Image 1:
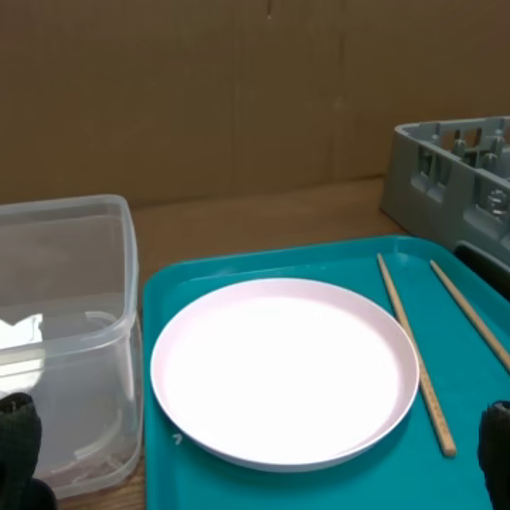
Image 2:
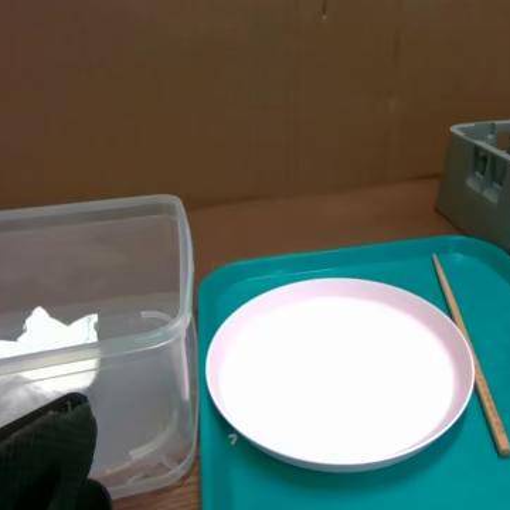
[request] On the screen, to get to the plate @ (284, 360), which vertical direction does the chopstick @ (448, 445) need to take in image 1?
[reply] up
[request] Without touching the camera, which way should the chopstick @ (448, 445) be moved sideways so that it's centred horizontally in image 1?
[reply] left
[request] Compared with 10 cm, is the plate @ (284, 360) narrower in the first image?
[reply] Nope
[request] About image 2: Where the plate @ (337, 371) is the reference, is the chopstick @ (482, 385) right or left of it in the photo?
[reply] right
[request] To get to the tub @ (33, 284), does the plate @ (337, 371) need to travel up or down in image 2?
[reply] up
